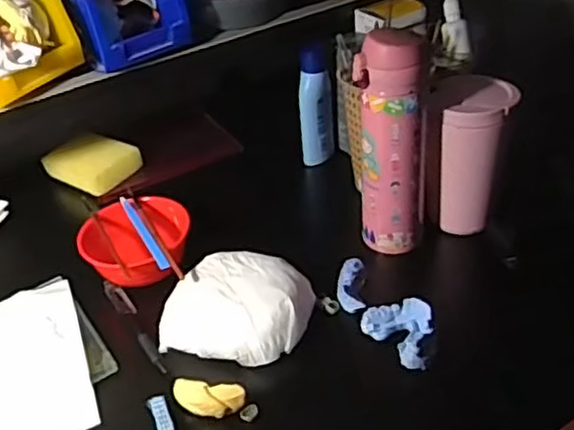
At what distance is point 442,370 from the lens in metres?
0.710

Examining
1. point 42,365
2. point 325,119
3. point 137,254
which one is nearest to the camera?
point 42,365

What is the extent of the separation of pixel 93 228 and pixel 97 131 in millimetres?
215

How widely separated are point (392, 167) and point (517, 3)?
59.5 cm

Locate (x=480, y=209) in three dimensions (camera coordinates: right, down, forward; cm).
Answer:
(19.5, -0.5, 66.4)

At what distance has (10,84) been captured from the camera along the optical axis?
0.602m

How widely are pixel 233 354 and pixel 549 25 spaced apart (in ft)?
2.519

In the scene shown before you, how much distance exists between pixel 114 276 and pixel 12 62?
0.224 meters

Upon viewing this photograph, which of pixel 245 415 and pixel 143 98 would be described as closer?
pixel 245 415

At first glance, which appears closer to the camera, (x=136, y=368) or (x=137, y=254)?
(x=136, y=368)

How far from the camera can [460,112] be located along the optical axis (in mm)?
601

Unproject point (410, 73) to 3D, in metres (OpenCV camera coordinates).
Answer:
(0.106, -0.122, 0.562)

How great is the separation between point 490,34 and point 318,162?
49.1 centimetres

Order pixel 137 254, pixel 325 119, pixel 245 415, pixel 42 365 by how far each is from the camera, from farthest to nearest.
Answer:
pixel 325 119 → pixel 137 254 → pixel 42 365 → pixel 245 415

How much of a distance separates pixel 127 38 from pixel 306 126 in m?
0.238

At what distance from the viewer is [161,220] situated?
689mm

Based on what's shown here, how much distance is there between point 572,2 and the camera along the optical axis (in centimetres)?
111.6

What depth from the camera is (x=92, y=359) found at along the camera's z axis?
588mm

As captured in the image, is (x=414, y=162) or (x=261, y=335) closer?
(x=261, y=335)

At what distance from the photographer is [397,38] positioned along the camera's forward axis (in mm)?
558

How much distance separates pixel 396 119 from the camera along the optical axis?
0.585 metres

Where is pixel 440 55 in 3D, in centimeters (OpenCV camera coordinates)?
(17.8, -18.5, 75.6)

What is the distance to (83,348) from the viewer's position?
0.594 meters
